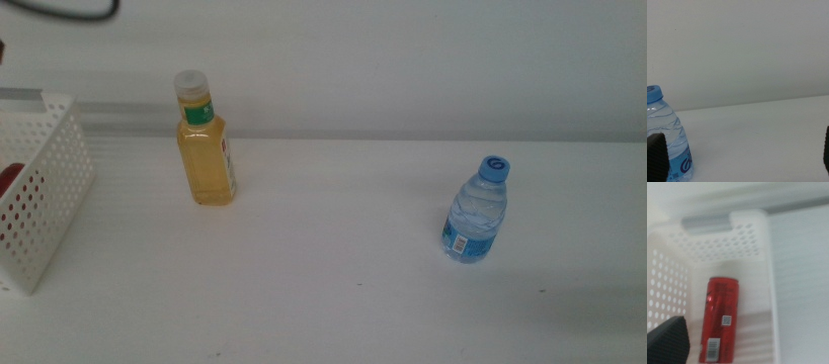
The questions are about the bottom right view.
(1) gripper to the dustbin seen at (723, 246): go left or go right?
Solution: Left.
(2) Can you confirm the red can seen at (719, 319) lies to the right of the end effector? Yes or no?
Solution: No.
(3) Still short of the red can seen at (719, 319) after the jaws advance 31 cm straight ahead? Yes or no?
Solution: No.
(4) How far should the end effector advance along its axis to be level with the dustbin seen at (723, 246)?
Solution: 28.6 cm.
